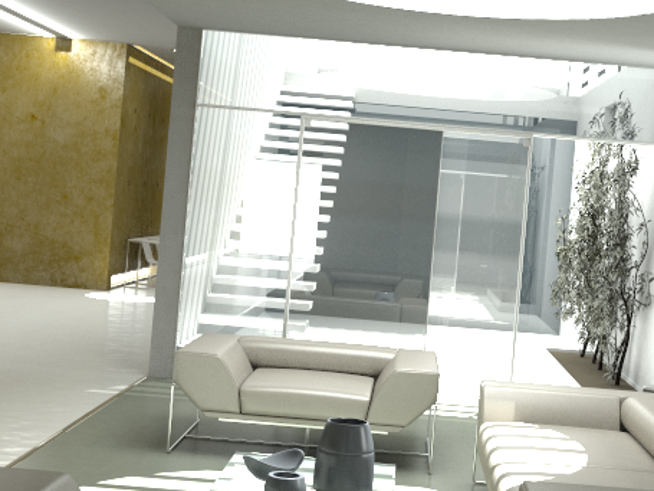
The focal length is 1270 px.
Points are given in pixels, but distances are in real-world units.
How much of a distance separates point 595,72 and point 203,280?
3.42 meters

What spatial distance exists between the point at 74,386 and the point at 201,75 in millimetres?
2525

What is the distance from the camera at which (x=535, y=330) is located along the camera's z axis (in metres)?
15.9

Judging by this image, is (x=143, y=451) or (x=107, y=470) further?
(x=143, y=451)

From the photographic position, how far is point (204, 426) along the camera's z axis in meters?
8.07

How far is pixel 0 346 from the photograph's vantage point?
11079 millimetres

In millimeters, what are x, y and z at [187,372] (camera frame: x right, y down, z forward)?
(-766, 698, 7172)

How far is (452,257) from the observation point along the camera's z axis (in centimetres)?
976

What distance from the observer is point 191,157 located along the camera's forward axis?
32.5 ft

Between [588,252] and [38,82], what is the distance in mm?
8889

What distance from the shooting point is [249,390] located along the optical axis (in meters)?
7.15

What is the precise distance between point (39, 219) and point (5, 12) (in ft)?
10.7

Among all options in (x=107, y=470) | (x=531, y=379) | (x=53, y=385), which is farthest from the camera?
(x=531, y=379)

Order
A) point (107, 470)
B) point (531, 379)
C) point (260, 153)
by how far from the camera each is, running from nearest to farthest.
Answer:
point (107, 470) < point (260, 153) < point (531, 379)

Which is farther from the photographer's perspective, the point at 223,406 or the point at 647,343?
the point at 647,343

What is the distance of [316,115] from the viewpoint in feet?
32.1

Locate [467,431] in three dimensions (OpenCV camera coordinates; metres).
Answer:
(0.95, 1.25, 8.58)

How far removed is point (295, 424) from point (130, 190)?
1141 cm

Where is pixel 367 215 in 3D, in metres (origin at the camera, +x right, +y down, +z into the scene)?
(0.31, -0.23, 9.80)

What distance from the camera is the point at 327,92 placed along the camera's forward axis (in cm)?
983

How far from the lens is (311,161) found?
9814 millimetres

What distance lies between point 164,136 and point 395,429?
1368 centimetres

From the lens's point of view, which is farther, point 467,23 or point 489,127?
point 489,127
